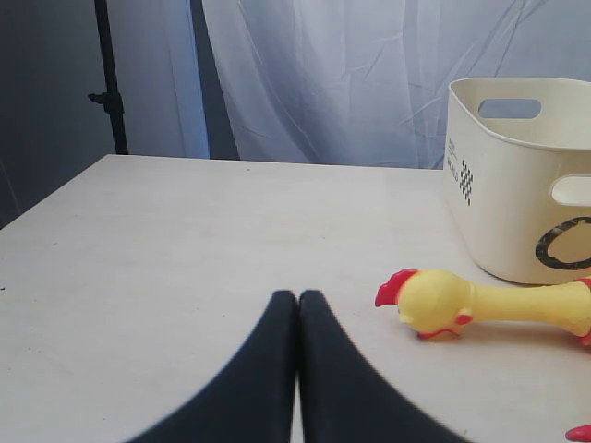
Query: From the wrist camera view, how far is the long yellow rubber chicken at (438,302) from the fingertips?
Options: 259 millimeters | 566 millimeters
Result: 259 millimeters
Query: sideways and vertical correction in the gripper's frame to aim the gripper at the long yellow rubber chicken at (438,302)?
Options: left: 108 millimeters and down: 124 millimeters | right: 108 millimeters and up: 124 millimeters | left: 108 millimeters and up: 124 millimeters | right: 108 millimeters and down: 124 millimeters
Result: right: 108 millimeters and down: 124 millimeters
